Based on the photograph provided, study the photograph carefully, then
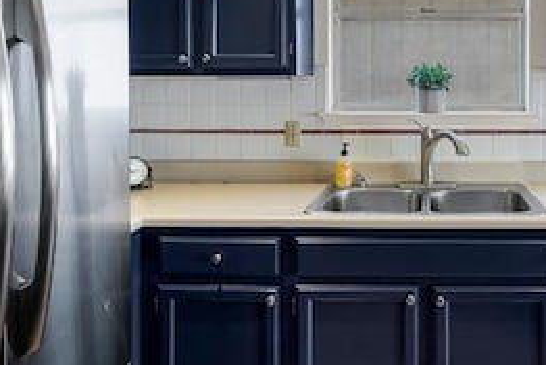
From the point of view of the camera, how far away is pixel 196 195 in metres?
2.72

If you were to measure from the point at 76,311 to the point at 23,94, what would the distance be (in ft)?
1.57

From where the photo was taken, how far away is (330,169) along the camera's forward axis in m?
2.90

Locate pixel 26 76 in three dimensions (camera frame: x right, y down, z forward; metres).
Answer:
(-0.40, -0.19, 1.26)

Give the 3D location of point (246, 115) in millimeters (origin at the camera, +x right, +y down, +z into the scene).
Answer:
(-97, -286, 2966)

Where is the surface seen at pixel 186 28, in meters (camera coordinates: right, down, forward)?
(-0.31, -0.57, 2.60)

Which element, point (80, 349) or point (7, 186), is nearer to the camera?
point (7, 186)

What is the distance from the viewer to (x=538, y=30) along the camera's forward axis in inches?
103

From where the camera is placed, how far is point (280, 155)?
295 cm

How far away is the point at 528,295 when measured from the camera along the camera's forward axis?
212 cm

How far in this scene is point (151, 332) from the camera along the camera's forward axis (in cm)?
244

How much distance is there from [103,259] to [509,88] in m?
1.84

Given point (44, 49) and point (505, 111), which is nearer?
point (44, 49)

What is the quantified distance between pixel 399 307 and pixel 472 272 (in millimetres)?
259

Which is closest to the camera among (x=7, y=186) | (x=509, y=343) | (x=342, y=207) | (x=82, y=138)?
(x=7, y=186)

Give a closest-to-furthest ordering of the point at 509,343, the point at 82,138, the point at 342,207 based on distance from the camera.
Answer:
1. the point at 82,138
2. the point at 509,343
3. the point at 342,207

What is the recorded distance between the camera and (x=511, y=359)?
2.17m

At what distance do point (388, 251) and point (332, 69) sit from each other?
0.98 meters

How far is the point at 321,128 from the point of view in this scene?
2.90 metres

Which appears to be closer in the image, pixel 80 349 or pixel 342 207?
pixel 80 349

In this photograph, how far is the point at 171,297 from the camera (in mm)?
2401

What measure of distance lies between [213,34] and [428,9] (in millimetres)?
898

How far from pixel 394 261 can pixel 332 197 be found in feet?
1.72
